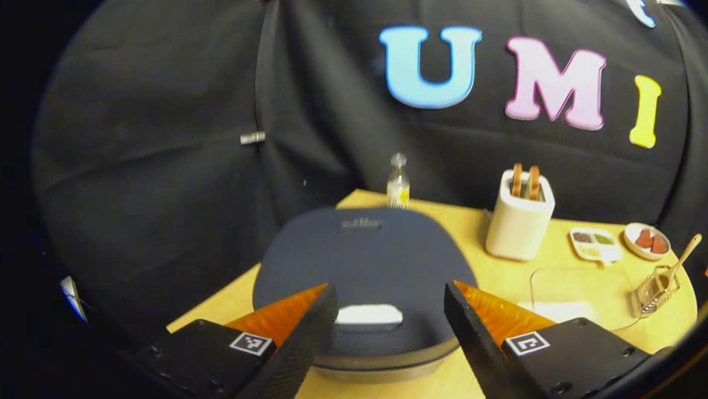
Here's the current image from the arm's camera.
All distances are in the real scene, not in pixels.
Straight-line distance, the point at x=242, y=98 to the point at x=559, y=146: forty-five inches.
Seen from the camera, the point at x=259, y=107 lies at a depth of thirty-four inches.
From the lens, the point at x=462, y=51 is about twenty-two inches away.
